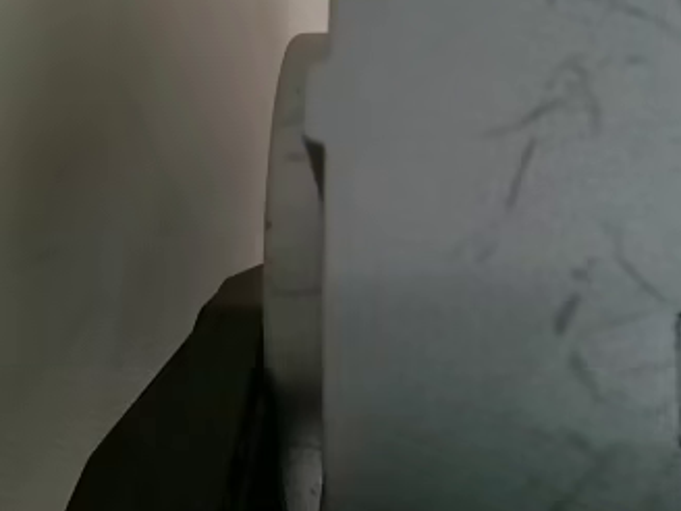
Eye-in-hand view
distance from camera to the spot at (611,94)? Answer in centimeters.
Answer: Maybe 6.3 cm.
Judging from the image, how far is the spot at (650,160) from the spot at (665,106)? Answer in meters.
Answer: I'd say 0.005 m.
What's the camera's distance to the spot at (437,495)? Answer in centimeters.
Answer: Roughly 5.9 cm from the viewpoint.
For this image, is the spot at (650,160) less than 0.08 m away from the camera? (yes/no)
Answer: yes
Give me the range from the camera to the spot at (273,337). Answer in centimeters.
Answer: It's roughly 7.1 cm from the lens.
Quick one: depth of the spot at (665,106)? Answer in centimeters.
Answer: It's roughly 6.3 cm from the lens.
